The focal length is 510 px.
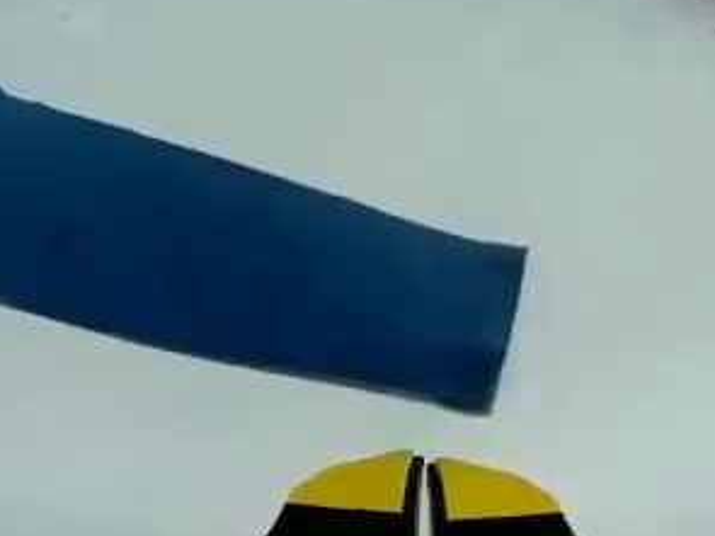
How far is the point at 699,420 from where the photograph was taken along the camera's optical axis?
0.581 feet

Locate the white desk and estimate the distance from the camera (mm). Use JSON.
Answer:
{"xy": [677, 246], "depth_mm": 248}

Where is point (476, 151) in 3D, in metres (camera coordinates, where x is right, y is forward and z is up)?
(0.068, 0.286, 0.067)

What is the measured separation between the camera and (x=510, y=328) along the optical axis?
0.654 feet

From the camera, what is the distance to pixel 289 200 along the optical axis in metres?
0.240

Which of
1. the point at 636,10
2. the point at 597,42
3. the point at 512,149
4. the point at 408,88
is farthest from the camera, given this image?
the point at 636,10

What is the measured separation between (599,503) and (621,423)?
0.037 m

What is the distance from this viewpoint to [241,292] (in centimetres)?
20.3

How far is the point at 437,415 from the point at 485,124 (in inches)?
7.87

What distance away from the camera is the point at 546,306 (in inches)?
8.44

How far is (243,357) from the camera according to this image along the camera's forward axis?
18.5cm

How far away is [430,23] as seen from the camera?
0.412 meters

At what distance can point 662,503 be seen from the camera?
154 millimetres

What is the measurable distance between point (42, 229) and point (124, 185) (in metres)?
0.048

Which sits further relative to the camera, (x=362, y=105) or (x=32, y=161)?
(x=362, y=105)

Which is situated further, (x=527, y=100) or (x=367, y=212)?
(x=527, y=100)

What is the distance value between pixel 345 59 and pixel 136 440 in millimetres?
289

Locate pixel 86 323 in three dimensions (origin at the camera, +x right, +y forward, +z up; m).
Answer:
(-0.111, 0.188, -0.024)
